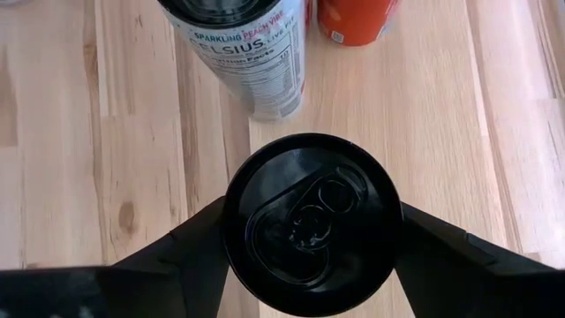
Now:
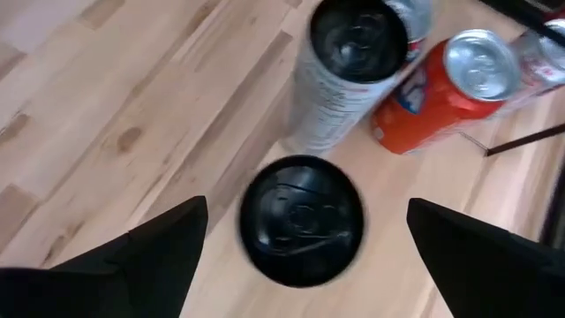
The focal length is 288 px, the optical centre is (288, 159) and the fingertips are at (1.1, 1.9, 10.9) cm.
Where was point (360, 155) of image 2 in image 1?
[334, 71]
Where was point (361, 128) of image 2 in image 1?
[316, 45]
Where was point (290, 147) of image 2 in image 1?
[264, 119]
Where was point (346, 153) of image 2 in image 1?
[321, 80]
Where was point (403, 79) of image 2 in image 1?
out of view
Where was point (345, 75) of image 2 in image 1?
[242, 17]
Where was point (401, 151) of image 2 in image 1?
[373, 37]
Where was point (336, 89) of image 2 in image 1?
[246, 42]
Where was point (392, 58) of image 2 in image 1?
out of view
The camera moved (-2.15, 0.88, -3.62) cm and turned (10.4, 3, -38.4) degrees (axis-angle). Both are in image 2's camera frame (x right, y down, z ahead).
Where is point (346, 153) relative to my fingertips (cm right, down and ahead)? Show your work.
Same point in image 1: (321, 80)
Lens distortion: small
Corrected for the turn = (321, 80) rotated by (-10.4, -3, 38.4) degrees = (330, 162)
Parallax in x = 330 - 346 = -16 px
Pixels from centre = 330 - 288 = 42 px
Depth = (focal length * move right - pixels from centre * move ahead) / parallax = (288 * (-2.15) - 42 * (-3.62)) / (-16) = (-619.2 - (-152.04)) / (-16) = -467.16 / (-16) = 29.2 cm
Right of the camera = (x - centre x) * depth / focal length = (346 - 288) * 29.2 / 288 = 5.9 cm
Down from the camera = (y - centre y) * depth / focal length = (153 - 159) * 29.2 / 288 = -0.6 cm
From the fingertips = (right, down, depth) - fingertips = (5.9, -0.6, 29.2) - (1.1, 1.9, 10.9) = (4.8, -2.5, 18.3) cm
If I closed now, would that point be between the fingertips? no
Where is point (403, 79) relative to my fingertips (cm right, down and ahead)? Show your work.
Same point in image 1: out of view, so can't triangulate
Estimated depth: about 23.8 cm
Right of the camera = (x - centre x) * depth / focal length = (403 - 288) * 23.8 / 288 = 9.5 cm
Down from the camera = (y - centre y) * depth / focal length = (79 - 159) * 23.8 / 288 = -6.6 cm
From the fingertips = (right, down, depth) - fingertips = (9.5, -6.6, 23.8) - (1.1, 1.9, 10.9) = (8.4, -8.5, 12.9) cm
If I closed now, would that point be between the fingertips? no
